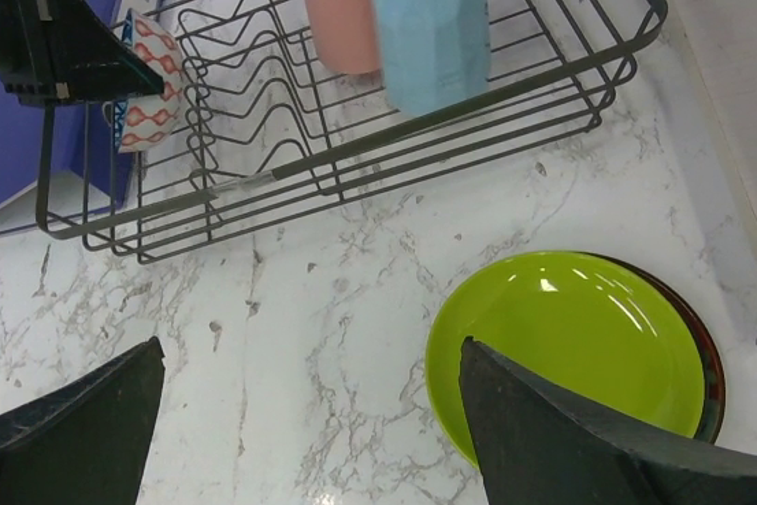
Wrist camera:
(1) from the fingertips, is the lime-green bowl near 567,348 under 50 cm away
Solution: yes
